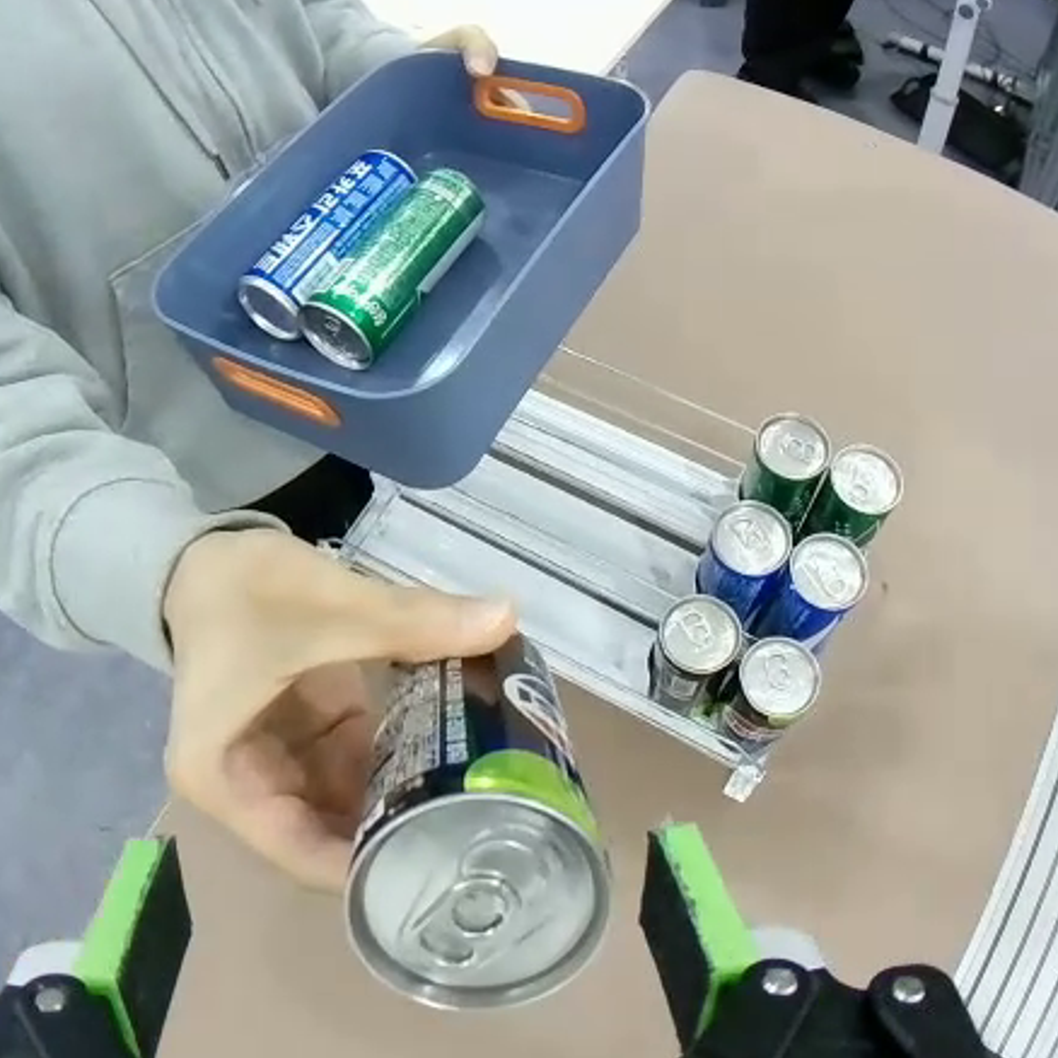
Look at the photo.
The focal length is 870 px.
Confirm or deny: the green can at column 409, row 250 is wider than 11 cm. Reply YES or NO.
NO
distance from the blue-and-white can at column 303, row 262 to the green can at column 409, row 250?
6.1 cm
